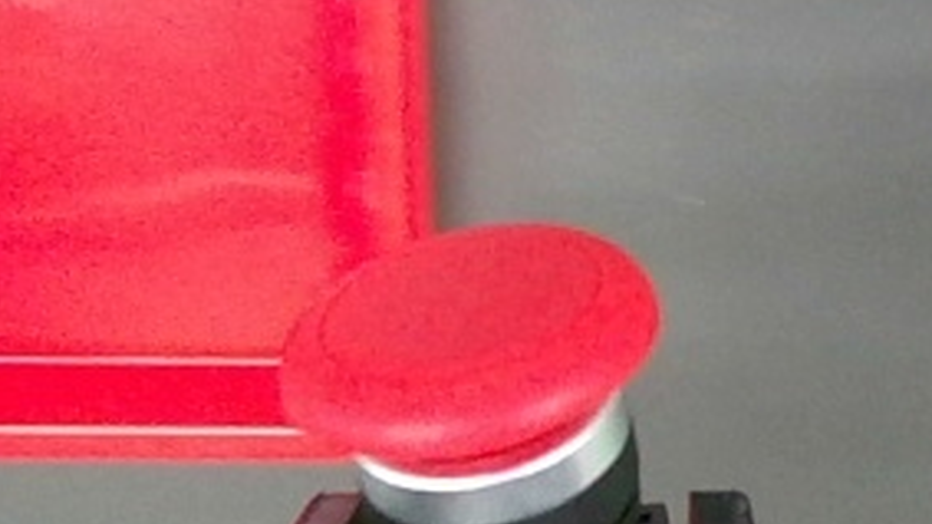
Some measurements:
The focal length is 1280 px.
Operator: From where this photo was taken, how far away is the red button at pixel (479,344) in cm? Answer in JSON.
Robot: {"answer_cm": 13}
Operator: Let's figure out how wide the red button at pixel (479,344) is. Answer in cm. Answer in JSON.
Robot: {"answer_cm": 4}
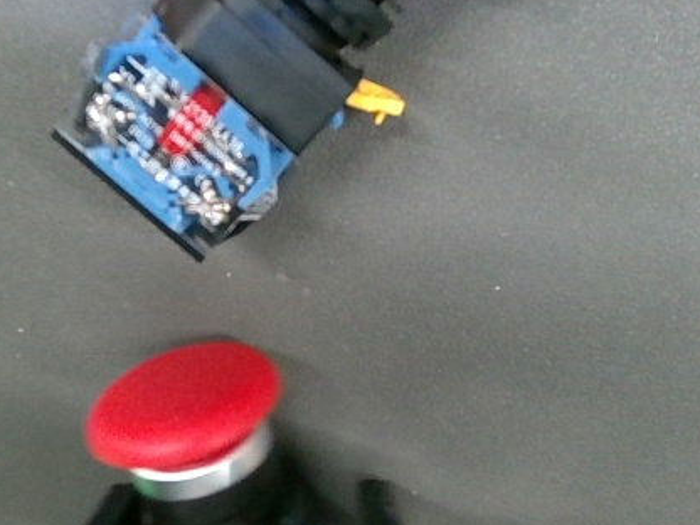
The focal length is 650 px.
Operator: From where this photo was taken, how far away is the red button at pixel (189,404) in cm? Answer in JSON.
Robot: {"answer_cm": 13}
